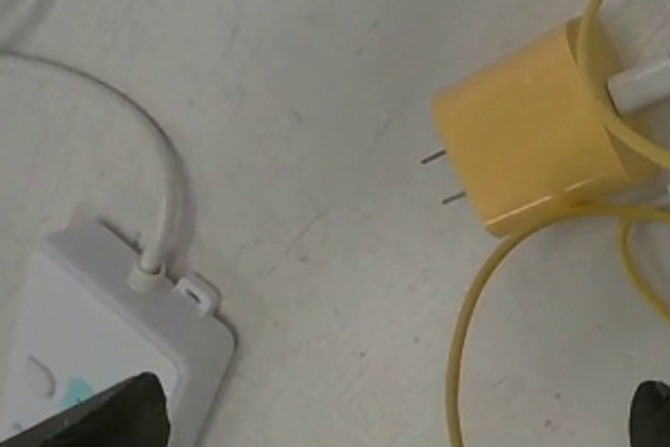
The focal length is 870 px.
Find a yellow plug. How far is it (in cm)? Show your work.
Pixel: (529, 144)
Endpoints: (513, 54), (567, 199)
Apparent size = sqrt((567 - 513)^2 + (199 - 54)^2) = 155 px
True size ≈ 3.7 cm
Distance = focal length * true size / apparent size = 870 * 3.7 / 155 = 20.8 cm
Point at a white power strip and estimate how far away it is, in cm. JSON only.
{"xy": [91, 333], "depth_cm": 31.4}
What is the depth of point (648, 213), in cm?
22.6
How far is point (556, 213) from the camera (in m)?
0.22
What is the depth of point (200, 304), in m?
0.32
